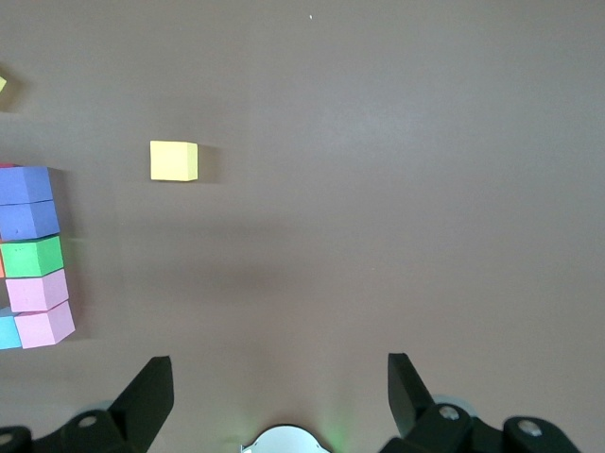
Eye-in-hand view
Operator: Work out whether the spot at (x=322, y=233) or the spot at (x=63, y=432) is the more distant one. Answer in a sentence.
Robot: The spot at (x=322, y=233) is the more distant one.
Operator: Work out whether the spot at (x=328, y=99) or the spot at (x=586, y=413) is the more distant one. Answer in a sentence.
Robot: The spot at (x=586, y=413) is the more distant one.
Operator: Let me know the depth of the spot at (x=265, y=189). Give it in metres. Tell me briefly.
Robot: Estimated at 0.659 metres.
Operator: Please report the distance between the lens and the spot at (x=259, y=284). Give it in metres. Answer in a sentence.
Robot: It's about 0.690 metres away.
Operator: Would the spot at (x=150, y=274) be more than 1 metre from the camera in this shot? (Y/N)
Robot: N
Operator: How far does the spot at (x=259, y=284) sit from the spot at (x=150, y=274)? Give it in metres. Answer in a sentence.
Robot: It's about 0.206 metres.
